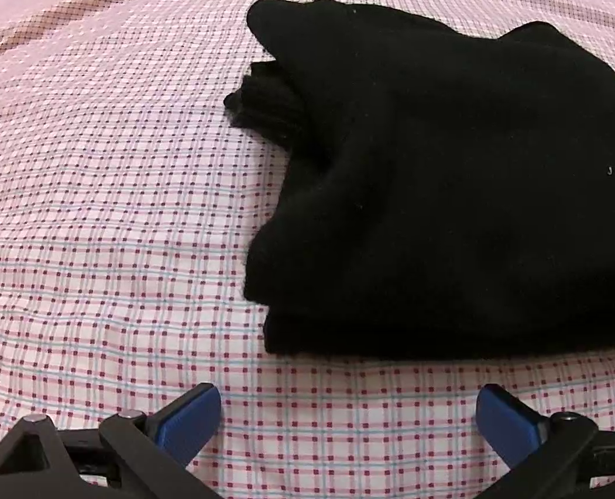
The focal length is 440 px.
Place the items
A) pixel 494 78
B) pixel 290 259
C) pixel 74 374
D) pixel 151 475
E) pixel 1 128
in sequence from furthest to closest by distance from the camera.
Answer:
1. pixel 1 128
2. pixel 494 78
3. pixel 74 374
4. pixel 290 259
5. pixel 151 475

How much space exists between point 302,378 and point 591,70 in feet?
0.73

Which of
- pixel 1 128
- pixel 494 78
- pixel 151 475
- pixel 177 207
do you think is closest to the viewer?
pixel 151 475

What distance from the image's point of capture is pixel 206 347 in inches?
6.32

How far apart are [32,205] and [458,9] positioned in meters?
0.40

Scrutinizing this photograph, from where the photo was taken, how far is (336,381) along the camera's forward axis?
152 mm

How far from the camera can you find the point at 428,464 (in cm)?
13.5

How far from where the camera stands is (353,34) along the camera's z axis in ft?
0.57

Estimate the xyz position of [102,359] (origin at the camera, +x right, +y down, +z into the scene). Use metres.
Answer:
(-0.081, 0.041, 0.155)

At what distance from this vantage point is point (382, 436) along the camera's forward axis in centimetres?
14.1

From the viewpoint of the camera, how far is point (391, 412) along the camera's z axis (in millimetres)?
146

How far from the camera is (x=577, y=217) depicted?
5.55 inches

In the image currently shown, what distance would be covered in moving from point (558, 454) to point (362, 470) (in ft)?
0.26

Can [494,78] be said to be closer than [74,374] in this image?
No

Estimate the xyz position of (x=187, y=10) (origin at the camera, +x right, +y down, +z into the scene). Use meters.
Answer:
(-0.118, -0.229, 0.363)

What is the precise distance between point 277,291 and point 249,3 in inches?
13.71

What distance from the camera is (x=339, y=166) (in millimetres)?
133

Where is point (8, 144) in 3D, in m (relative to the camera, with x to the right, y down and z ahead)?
(-0.203, -0.076, 0.240)

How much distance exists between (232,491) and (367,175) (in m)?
0.11

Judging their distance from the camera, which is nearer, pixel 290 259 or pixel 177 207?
pixel 290 259

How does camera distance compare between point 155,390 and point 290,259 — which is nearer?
point 290,259

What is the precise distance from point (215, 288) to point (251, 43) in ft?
0.70

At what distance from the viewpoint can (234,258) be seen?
18.7 cm
